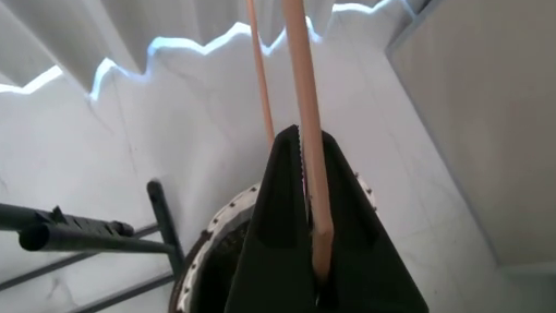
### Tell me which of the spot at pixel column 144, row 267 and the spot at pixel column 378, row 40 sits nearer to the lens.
the spot at pixel column 144, row 267

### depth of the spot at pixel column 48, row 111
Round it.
approx. 41 in

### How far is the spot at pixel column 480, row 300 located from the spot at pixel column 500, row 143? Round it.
approx. 19 in

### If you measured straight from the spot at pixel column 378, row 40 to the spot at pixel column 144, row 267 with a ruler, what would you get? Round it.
approx. 42 in

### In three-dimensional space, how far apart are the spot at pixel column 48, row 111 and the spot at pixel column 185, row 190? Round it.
approx. 19 in

